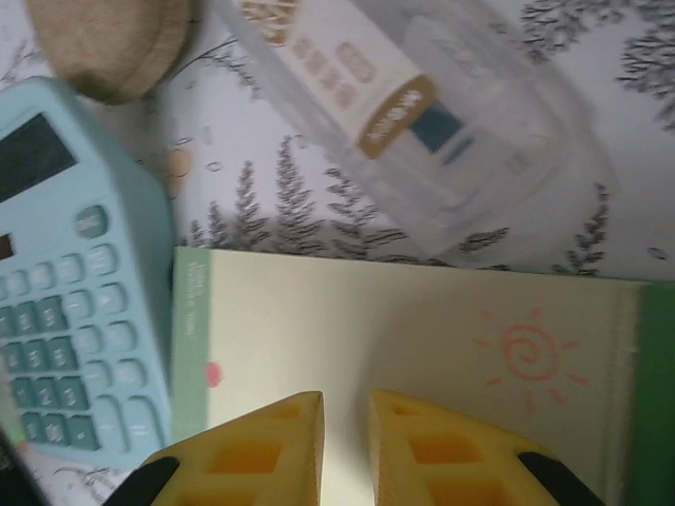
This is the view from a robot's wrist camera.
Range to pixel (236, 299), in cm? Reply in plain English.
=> Measured from the camera, pixel (236, 299) is 12.3 cm away.
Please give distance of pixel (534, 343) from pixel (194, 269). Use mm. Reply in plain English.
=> Going straight from pixel (534, 343) to pixel (194, 269) covers 100 mm.
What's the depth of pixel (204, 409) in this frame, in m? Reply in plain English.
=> In camera coordinates, pixel (204, 409) has a depth of 0.130 m.
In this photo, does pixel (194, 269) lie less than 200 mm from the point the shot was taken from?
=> yes
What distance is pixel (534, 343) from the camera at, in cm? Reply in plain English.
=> The depth of pixel (534, 343) is 8.3 cm.
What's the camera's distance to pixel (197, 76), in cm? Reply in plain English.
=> Seen from the camera, pixel (197, 76) lies at a depth of 15.3 cm.
